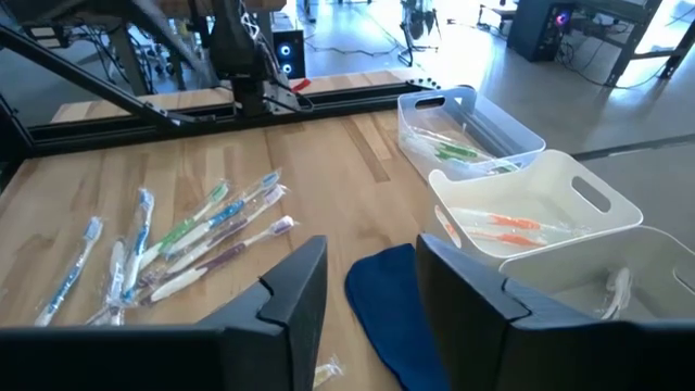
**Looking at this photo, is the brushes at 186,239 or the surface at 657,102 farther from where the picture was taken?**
The surface at 657,102 is further.

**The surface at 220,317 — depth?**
Roughly 6.0 cm.

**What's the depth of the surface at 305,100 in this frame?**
The depth is 66.3 cm.

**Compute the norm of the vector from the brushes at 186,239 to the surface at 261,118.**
It comes to 27.9 cm.

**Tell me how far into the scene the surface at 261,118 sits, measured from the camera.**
Close to 62.9 cm.

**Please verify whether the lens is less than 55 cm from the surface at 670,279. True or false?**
True

